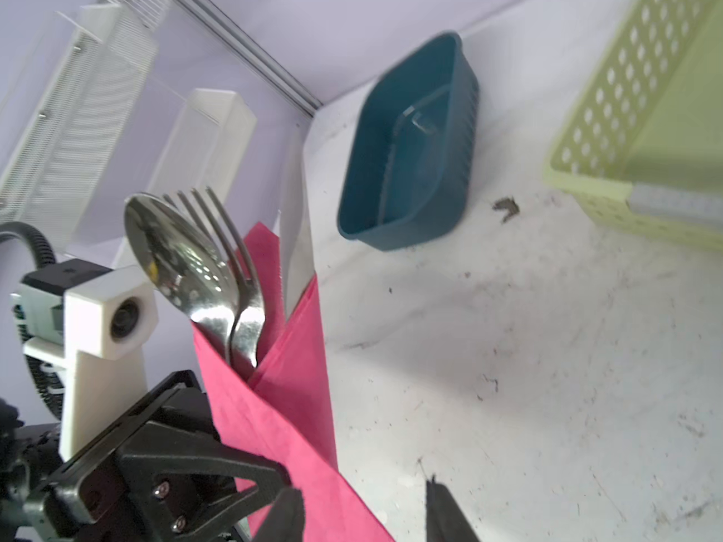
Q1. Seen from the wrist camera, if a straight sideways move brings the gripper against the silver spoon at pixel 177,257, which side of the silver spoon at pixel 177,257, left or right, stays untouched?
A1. left

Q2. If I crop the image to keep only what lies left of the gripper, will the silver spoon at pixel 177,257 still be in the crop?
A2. yes

